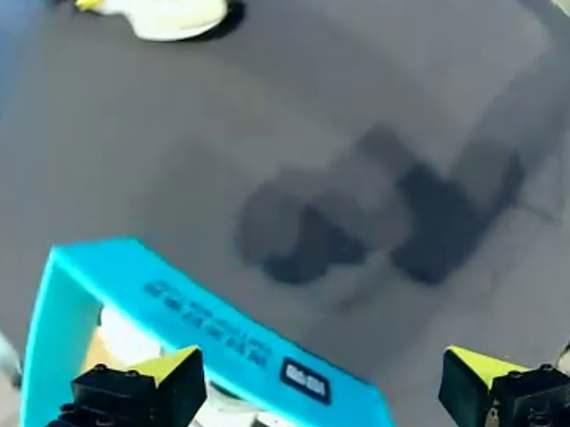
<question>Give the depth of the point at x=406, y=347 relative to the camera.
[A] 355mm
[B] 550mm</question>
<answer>A</answer>
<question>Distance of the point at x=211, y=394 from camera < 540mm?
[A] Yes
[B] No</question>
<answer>A</answer>
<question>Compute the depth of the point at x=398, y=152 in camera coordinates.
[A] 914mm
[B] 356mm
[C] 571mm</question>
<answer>B</answer>
